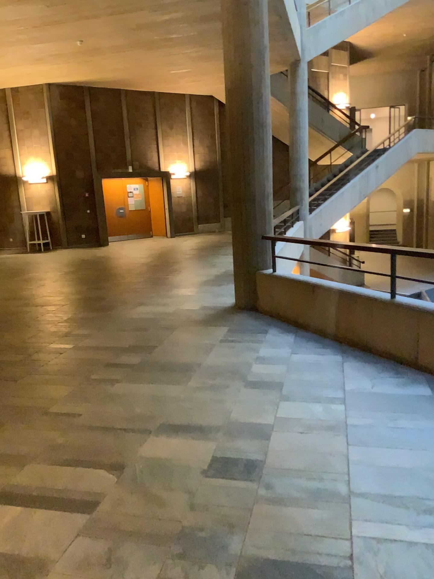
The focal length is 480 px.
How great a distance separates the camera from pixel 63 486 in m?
2.56

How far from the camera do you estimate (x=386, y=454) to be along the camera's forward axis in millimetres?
2689

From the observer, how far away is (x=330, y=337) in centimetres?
480

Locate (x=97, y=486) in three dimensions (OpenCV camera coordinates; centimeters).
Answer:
(-63, 107, 254)

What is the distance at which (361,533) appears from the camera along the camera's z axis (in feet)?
6.84

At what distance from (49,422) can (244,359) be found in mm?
1743

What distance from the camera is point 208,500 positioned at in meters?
2.39

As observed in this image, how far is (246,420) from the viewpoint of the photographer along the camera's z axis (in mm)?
3178

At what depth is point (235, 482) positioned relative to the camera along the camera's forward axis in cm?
252

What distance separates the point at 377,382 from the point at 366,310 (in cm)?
87

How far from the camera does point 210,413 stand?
330 cm

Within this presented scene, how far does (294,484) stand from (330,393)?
1156 millimetres

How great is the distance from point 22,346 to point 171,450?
8.97 ft

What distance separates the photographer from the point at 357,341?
4473mm

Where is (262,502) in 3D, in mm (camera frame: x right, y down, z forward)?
(225, 1068, 2342)

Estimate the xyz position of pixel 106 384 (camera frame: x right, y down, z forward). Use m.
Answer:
(-0.89, 0.82, 3.89)

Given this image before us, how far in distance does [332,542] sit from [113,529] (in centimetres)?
98
